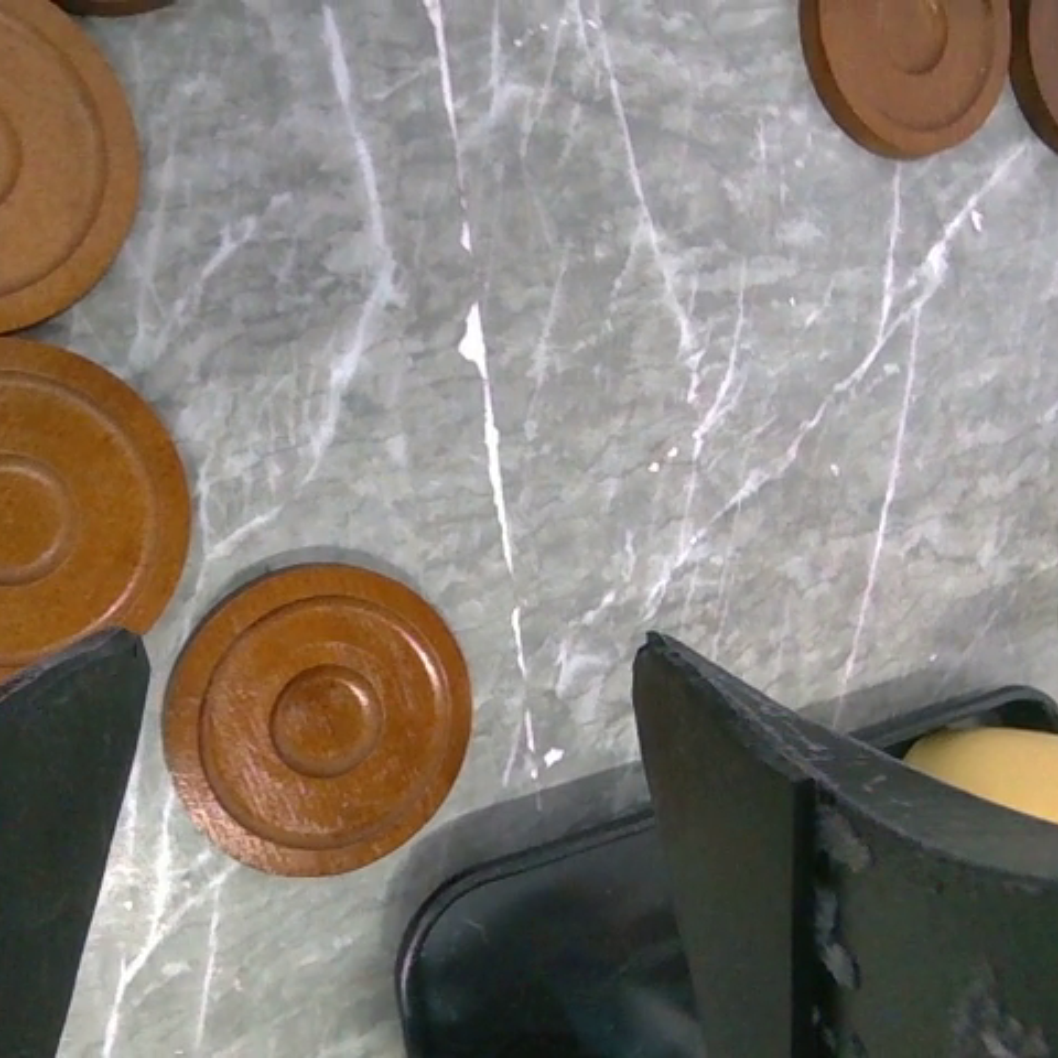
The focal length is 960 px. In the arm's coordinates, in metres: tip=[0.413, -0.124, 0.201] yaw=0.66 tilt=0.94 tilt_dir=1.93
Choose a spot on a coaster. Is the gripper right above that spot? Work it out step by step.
Coaster: at (1, 501)
Going straight down, the gripper lands at: (203, 580)
Error right in the picture ≈ -0.064 m
Error up in the picture ≈ 0.025 m
Picture right, in the arm's axes = (cos(yaw), sin(yaw)) = (cos(0.66), sin(0.66)) = (0.790, 0.613)
Picture up, in the arm's axes = (-sin(yaw), cos(yaw)) = (-0.613, 0.790)
Move = error right × picture right + error up × picture up = -0.064 × (0.790, 0.613) + 0.025 × (-0.613, 0.790) = (-0.066, -0.019) m
Goal = tip + move = (0.413, -0.124) + (-0.066, -0.019) = (0.347, -0.143) m
Distance to move = √((-0.066)² + (-0.019)²) = 0.069 m
Lined up (within 0.02 m)? 0.069 ≥ 0.02, so no
